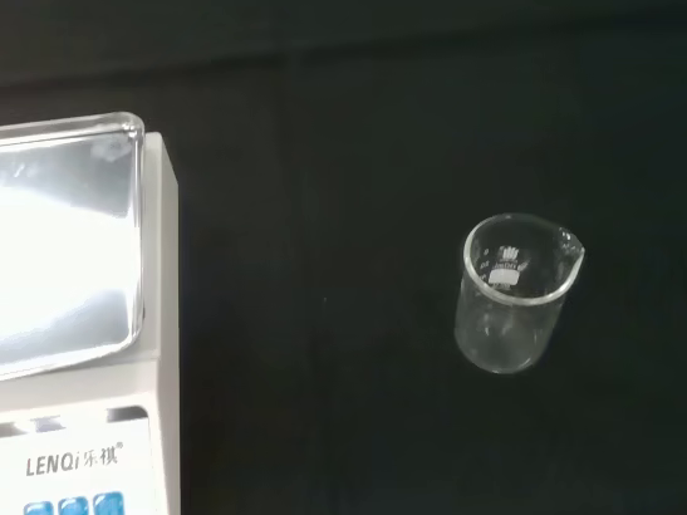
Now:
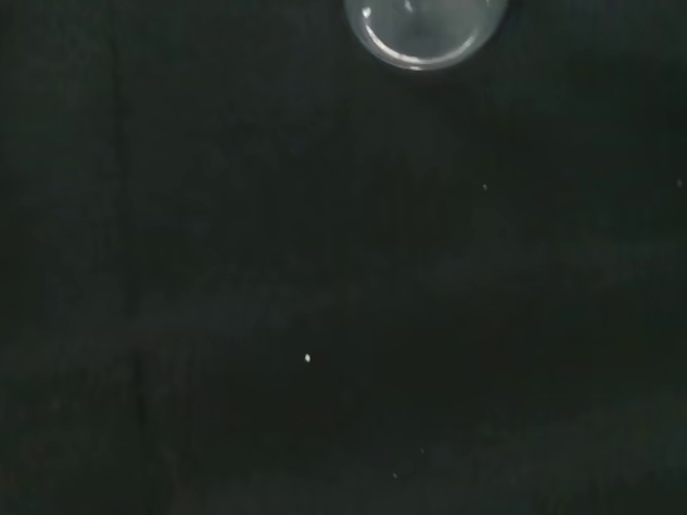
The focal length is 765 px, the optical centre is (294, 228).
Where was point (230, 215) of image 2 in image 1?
[390, 451]
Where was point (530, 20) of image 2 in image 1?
[560, 349]
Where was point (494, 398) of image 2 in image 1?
out of view
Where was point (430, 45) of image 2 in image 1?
[505, 360]
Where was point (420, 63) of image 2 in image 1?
[498, 369]
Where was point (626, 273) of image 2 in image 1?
[625, 501]
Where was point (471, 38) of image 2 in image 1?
[529, 358]
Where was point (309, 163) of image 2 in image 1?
[436, 423]
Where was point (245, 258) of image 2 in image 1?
[401, 478]
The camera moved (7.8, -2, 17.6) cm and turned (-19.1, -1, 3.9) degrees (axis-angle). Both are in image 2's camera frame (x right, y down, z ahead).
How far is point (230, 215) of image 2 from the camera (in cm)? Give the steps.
In image 1: (390, 451)
Lens distortion: small
Without the rotation = (390, 451) rotated by (19.1, 1, -3.9) degrees = (406, 183)
Parallax in x = 406 - 230 = 176 px
Pixels from centre = 406 - 294 = 112 px
Depth = (focal length * move right - pixels from centre * move ahead) / parallax = (765 * 7.8 - 112 * 17.6) / 176 = (5967 - 1971.2) / 176 = 3995.8 / 176 = 22.7 cm
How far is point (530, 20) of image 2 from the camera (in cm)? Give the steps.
In image 1: (560, 349)
Lens distortion: small
Without the rotation = (560, 349) rotated by (19.1, 1, -3.9) degrees = (576, 72)
Parallax in y = 72 - 20 = 52 px
Pixels from centre = 72 - 228 = -156 px
Depth = (focal length * move down - pixels from centre * move ahead) / parallax = (765 * (-2) - (-156) * 17.6) / 52 = (-1530 - (-2745.6)) / 52 = 1215.6 / 52 = 23.4 cm
